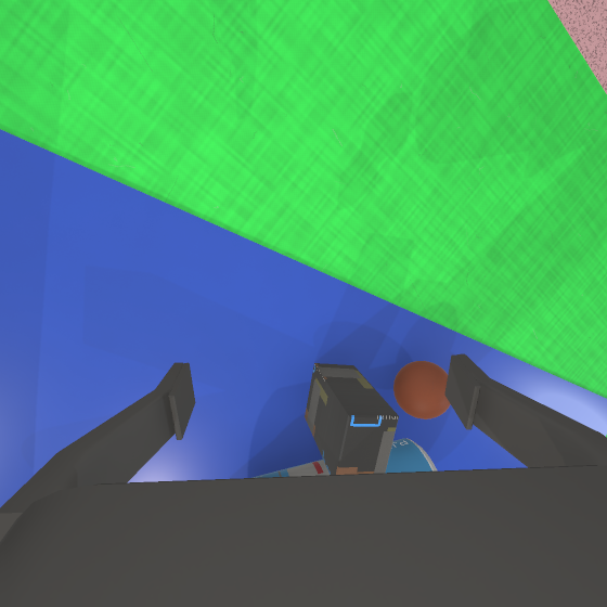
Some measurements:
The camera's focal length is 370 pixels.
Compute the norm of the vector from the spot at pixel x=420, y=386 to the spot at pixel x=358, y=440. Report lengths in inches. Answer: roughly 2.6 inches
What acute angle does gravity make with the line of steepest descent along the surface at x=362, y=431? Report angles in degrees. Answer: roughly 90°
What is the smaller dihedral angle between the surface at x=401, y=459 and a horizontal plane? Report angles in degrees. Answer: roughly 81°
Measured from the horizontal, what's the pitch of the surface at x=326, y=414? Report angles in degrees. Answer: roughly 90°
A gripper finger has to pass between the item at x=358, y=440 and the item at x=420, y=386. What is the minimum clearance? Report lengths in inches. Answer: roughly 1.0 inches
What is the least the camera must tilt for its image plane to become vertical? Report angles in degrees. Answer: roughly 70°
